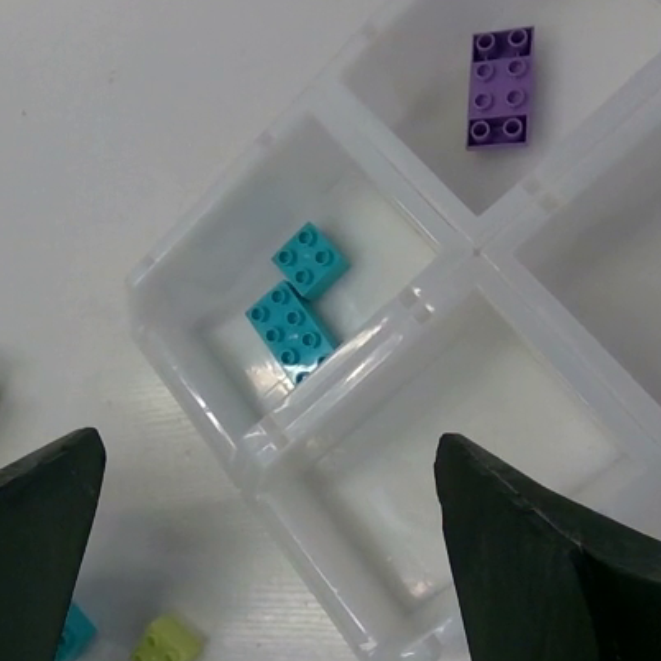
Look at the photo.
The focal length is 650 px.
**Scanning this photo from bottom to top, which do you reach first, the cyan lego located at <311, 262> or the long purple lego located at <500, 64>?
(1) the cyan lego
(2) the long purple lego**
1

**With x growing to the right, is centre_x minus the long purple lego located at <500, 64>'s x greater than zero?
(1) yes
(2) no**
2

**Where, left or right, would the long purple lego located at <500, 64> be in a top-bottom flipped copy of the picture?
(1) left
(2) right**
2

